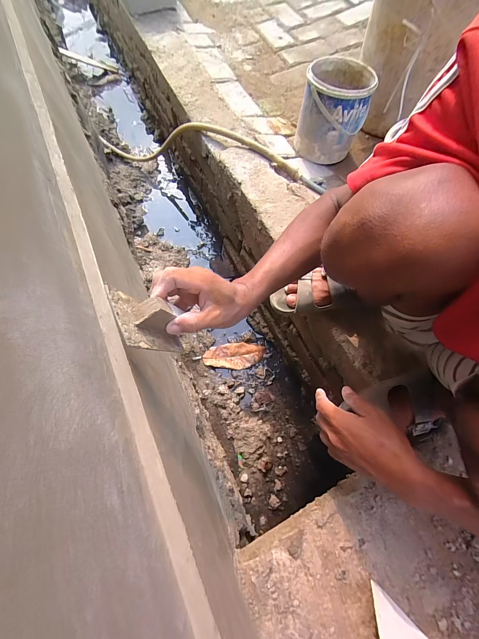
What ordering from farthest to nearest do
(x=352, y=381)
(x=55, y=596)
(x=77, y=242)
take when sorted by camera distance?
(x=352, y=381) → (x=77, y=242) → (x=55, y=596)

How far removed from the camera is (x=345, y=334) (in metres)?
0.556

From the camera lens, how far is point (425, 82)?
2.217 feet

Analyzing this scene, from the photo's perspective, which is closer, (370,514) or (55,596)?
(55,596)

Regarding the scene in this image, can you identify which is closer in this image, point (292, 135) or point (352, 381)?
point (352, 381)

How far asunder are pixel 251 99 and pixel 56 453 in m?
1.128

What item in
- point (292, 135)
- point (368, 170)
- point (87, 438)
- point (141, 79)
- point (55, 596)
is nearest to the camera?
point (55, 596)

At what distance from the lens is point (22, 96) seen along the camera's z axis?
389mm

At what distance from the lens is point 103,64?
1.418 meters

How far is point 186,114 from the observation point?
86.7 centimetres

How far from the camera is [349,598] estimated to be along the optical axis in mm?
346

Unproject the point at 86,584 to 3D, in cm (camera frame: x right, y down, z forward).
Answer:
(-7.5, 13.0, 13.2)

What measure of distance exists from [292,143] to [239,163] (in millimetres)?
229

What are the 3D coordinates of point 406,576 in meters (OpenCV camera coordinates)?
(0.231, 0.354, 0.370)

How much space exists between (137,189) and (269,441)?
3.745 feet

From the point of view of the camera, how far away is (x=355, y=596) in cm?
34.8

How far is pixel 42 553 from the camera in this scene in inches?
4.61

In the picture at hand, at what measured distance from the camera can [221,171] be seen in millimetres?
770

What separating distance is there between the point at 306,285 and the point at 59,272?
1.387 feet

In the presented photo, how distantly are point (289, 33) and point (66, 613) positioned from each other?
5.097 ft

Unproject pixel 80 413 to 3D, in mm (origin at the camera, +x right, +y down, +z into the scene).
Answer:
(-114, 68, 192)

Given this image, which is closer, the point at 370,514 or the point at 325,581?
the point at 325,581

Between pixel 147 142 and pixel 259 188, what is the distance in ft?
2.938
